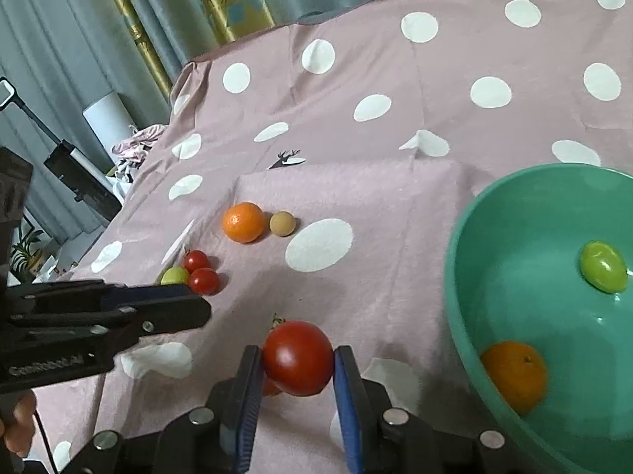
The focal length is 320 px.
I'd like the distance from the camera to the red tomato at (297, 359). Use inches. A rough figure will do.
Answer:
4 in
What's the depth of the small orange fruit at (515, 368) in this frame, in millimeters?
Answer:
129 mm
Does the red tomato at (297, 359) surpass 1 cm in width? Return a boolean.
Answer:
true
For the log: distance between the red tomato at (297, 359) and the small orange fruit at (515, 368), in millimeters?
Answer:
111 mm
